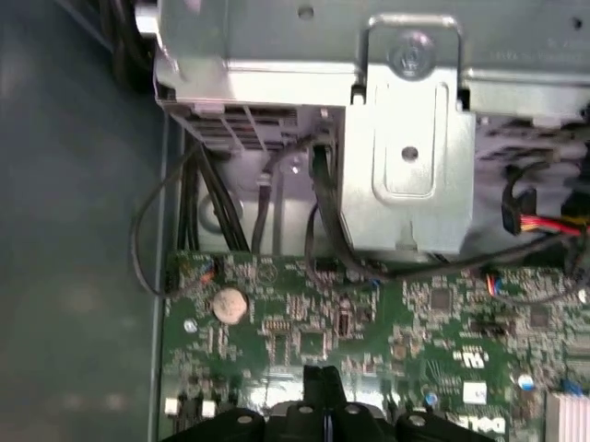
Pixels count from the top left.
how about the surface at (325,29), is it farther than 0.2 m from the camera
no
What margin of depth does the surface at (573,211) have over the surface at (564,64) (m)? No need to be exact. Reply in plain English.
The offset in depth of the surface at (573,211) relative to the surface at (564,64) is 0.03 m.
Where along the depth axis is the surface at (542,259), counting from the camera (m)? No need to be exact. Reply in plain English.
From the lens, the surface at (542,259) is about 0.22 m away.
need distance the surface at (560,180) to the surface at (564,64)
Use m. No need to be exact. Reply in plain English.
A straight line from the surface at (560,180) to the surface at (564,64) would be 0.12 m long.
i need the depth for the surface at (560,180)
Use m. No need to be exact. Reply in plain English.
The surface at (560,180) sits 0.23 m from the camera.
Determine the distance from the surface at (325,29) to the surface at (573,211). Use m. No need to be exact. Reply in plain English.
The distance separating the surface at (325,29) and the surface at (573,211) is roughly 0.13 m.
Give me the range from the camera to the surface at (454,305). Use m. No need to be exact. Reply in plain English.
Measured from the camera, the surface at (454,305) is 0.21 m away.
